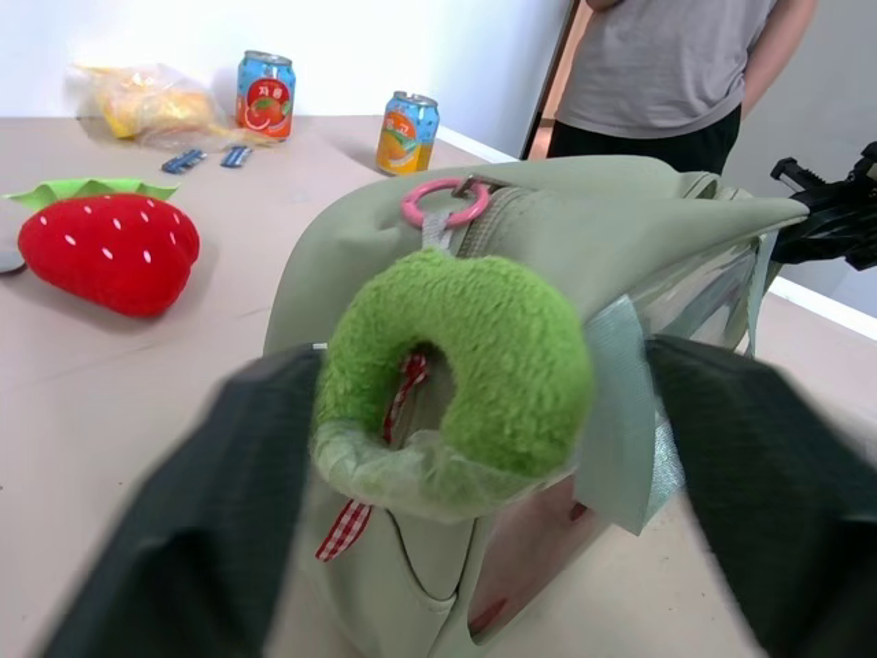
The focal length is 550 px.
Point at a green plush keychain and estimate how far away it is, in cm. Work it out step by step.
Pixel: (480, 343)
Endpoints: (426, 519), (483, 258)
Size in pixels = √((483 − 426)² + (519 − 258)²) = 267 px
Physical size ≈ 4.9 cm
Distance = focal length × physical size / size in pixels = 550 × 4.9 / 267 = 10.1 cm
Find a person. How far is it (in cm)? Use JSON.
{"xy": [672, 70], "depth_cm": 115.5}
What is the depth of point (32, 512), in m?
0.202
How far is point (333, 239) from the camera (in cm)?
15.5
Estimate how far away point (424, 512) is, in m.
0.100
